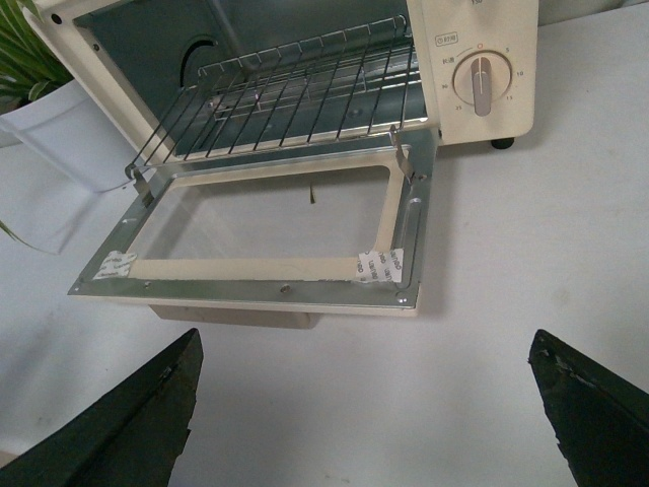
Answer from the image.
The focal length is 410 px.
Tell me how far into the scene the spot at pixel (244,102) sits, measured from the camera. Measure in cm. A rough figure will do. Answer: Around 46 cm.
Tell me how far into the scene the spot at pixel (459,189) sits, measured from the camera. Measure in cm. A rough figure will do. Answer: Around 32 cm.
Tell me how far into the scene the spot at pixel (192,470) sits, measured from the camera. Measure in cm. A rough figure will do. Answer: Around 24 cm.
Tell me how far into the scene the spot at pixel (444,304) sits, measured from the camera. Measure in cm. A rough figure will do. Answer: Around 26 cm.
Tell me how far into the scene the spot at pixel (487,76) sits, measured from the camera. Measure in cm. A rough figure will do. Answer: Around 25 cm.
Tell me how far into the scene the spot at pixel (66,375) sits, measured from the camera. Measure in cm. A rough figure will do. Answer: Around 33 cm.
